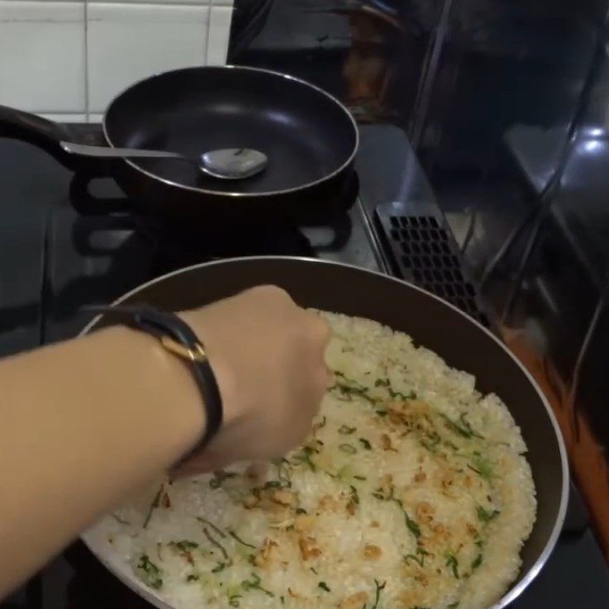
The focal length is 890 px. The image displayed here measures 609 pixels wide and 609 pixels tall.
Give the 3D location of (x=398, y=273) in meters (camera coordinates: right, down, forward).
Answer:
(0.09, -0.03, 0.89)

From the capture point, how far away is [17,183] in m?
0.93

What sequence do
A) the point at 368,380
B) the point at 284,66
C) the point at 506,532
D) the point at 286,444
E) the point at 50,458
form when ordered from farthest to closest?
the point at 284,66 → the point at 368,380 → the point at 506,532 → the point at 286,444 → the point at 50,458

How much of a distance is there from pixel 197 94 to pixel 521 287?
0.52 meters

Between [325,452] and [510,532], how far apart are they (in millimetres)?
159

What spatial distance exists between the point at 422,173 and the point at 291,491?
1.57 ft

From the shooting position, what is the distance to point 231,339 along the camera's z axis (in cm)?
51

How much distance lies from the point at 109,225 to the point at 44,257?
0.26 feet

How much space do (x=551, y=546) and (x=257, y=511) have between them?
0.71 feet

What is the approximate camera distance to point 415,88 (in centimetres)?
121

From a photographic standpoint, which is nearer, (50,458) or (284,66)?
(50,458)

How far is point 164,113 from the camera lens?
982 mm

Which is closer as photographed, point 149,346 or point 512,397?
point 149,346

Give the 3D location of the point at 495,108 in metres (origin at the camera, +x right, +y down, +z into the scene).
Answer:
(0.27, -0.28, 1.25)

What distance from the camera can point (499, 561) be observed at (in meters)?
0.65

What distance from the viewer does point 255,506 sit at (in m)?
0.68

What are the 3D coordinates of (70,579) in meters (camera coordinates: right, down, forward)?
(-0.16, 0.19, 0.62)

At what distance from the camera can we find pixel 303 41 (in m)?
1.11

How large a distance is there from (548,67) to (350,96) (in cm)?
27

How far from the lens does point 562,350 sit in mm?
1122

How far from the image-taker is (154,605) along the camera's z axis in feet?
1.71

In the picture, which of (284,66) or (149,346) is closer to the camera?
(149,346)

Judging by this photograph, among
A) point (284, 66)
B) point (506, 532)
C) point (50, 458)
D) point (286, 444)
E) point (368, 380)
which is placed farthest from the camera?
point (284, 66)
